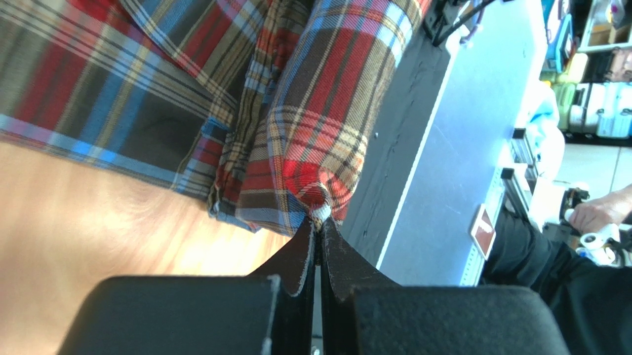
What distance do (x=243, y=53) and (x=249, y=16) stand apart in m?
0.028

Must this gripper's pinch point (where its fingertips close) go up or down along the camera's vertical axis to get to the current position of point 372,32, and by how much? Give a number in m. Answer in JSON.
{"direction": "up", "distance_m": 0.089}

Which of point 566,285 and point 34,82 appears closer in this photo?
point 34,82

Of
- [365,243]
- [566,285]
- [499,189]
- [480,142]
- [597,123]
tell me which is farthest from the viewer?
[597,123]

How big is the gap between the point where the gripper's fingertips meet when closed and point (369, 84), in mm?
69

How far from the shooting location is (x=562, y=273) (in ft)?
2.997

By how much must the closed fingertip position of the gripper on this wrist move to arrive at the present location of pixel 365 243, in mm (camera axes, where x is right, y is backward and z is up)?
(57, -253, -61)

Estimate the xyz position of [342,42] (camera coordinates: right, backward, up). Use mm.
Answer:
(11, -151, 65)

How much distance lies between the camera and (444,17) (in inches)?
16.93

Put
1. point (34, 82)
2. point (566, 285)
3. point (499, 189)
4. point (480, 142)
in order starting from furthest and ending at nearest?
point (566, 285), point (499, 189), point (480, 142), point (34, 82)

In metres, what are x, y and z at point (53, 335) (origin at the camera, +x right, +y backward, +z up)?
(-0.162, -0.193, -0.094)

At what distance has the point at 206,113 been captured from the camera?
23.5 centimetres

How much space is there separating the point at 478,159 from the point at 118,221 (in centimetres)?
62.3

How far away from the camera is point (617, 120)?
10.090ft

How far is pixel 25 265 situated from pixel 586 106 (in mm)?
4304

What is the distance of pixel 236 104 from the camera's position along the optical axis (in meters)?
0.241

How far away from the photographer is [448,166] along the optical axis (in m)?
0.540

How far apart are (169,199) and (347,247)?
173 mm

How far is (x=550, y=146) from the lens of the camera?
1.173 meters

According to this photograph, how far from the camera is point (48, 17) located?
170mm

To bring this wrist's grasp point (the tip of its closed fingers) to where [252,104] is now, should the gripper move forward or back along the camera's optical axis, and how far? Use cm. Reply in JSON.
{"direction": "forward", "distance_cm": 9.3}

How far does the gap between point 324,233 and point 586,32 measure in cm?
485.7

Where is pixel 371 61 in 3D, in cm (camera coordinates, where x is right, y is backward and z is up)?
(2.4, -15.1, 5.6)

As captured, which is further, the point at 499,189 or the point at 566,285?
the point at 566,285

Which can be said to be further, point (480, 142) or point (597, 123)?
point (597, 123)

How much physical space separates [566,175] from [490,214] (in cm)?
346.6

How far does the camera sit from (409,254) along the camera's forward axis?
0.491 m
